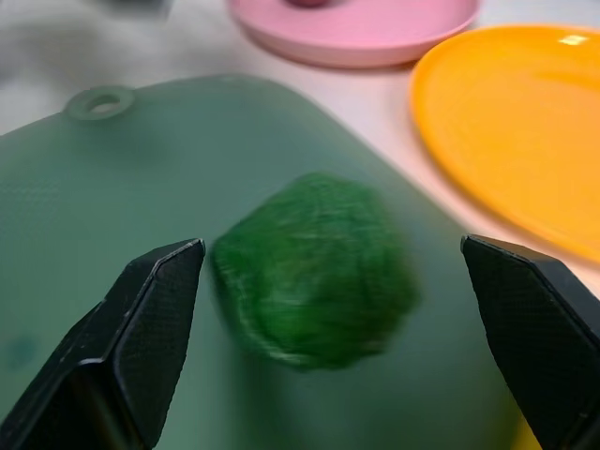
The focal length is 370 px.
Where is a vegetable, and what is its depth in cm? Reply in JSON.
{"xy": [319, 266], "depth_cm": 9.7}
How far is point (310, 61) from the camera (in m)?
0.250
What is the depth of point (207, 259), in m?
0.135
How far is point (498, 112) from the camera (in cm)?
21.7
